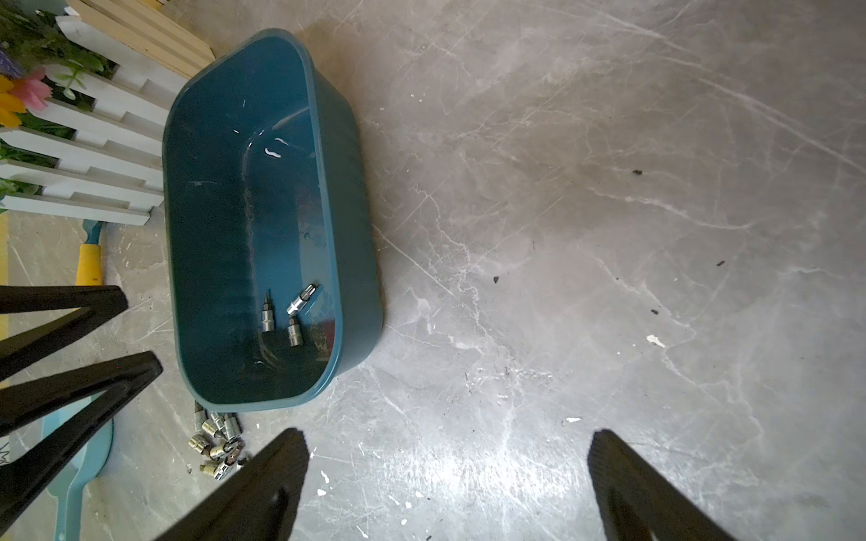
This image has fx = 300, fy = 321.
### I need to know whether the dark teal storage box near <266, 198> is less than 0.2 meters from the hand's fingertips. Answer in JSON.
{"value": false}

